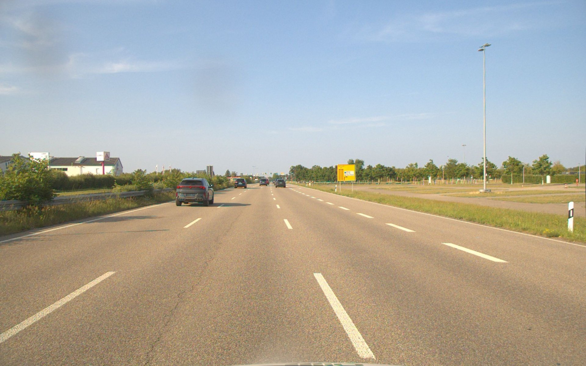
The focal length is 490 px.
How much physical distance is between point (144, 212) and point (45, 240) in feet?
36.4

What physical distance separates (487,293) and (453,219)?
47.1 feet

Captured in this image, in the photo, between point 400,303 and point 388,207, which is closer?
point 400,303

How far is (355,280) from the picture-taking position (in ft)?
25.3

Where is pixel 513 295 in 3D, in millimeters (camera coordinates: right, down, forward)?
(2992, 1525, 6842)

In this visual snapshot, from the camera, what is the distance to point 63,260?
919 centimetres

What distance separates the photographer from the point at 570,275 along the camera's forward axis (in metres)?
8.42

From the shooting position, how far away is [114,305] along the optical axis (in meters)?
6.10

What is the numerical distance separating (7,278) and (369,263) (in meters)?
6.09

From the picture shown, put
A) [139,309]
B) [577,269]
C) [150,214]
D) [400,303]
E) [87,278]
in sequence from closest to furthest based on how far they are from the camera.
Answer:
[139,309]
[400,303]
[87,278]
[577,269]
[150,214]

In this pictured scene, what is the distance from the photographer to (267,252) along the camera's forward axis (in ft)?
34.9

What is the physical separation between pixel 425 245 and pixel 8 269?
8.80 m

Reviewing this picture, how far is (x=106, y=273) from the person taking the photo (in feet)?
26.1

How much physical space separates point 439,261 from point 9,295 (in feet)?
24.1

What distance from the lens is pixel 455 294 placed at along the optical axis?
680cm

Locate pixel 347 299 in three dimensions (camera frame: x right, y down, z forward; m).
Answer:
(0.65, 1.49, 6.42)

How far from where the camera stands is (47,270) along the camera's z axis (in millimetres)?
8208

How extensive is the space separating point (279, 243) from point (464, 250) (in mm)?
4365

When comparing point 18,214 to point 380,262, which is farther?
point 18,214

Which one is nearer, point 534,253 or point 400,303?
point 400,303

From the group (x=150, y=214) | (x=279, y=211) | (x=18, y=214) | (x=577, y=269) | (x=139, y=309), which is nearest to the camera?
(x=139, y=309)

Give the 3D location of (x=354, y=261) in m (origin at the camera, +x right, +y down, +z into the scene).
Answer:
(1.10, 1.50, 9.53)

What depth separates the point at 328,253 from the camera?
418 inches
